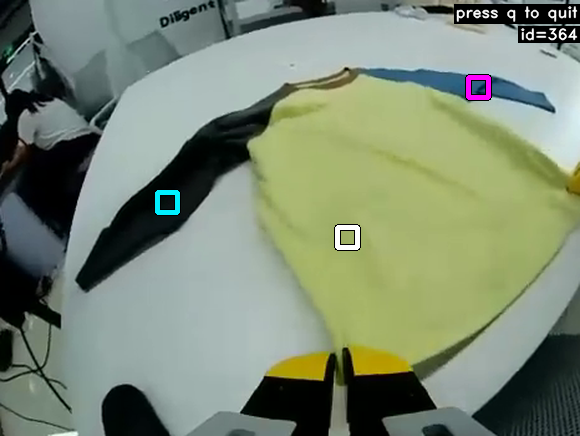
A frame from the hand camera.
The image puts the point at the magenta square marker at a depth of 34.2cm.
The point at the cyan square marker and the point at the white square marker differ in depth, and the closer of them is the point at the white square marker.
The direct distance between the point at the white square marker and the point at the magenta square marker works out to 40.6cm.
